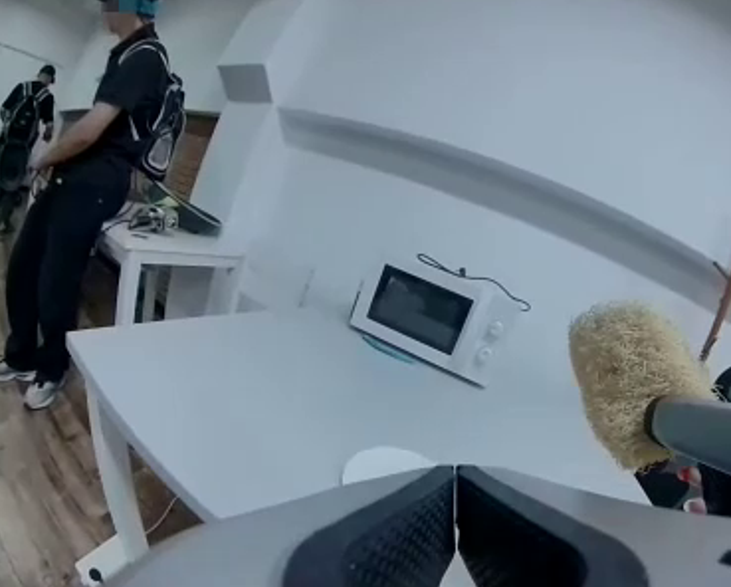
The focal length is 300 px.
Input: Relative to the camera, is the spot at pixel (466, 457) nearer than the spot at pixel (628, 133)?
Output: Yes
Input: Would you say the spot at pixel (638, 179) lies more than 60 centimetres from where the camera is?
Output: Yes
Input: Is the spot at pixel (381, 290) nearer the camera than the spot at pixel (565, 457) is?
Output: No
